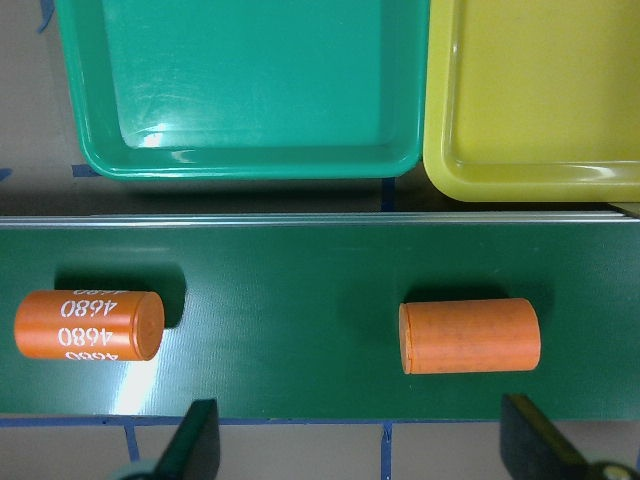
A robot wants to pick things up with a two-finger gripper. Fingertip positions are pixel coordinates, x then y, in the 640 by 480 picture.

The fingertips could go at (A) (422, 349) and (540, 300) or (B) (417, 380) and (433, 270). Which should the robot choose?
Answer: B

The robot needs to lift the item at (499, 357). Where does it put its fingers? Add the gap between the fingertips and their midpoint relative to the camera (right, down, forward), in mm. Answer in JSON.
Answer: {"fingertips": [[443, 376], [444, 273]], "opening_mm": 76, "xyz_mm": [81, 58, 310]}

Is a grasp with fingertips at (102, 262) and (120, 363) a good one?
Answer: Yes

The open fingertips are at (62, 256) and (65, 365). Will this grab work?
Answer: Yes

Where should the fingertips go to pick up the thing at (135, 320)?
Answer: [[57, 263], [133, 363]]

